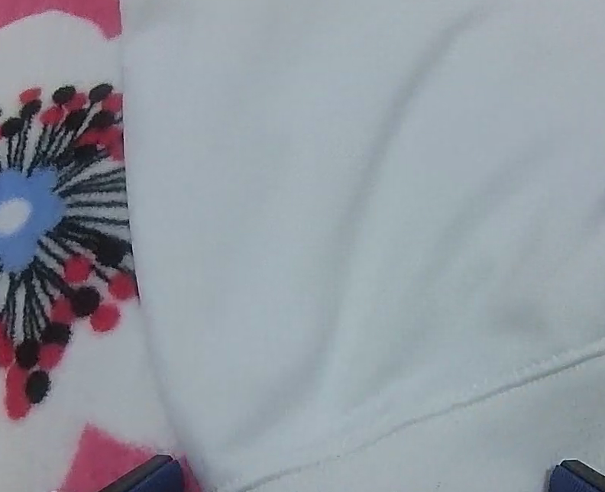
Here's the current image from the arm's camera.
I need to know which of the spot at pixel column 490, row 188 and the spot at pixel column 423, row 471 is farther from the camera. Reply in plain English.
The spot at pixel column 490, row 188 is farther.
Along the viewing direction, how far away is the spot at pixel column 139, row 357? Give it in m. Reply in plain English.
It's about 0.172 meters away.
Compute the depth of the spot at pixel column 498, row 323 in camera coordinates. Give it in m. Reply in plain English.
0.156 meters from the camera.
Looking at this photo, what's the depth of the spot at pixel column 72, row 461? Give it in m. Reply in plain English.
About 0.156 meters.
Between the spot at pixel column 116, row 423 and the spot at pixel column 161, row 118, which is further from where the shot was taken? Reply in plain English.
The spot at pixel column 161, row 118, I'd say.
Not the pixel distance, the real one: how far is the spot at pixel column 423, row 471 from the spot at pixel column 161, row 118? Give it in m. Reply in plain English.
roughly 0.142 meters
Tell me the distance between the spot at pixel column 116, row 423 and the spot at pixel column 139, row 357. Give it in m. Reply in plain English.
My estimate is 0.022 meters.
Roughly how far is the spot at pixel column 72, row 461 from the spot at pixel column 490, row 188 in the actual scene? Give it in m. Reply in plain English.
Straight line: 0.157 meters.
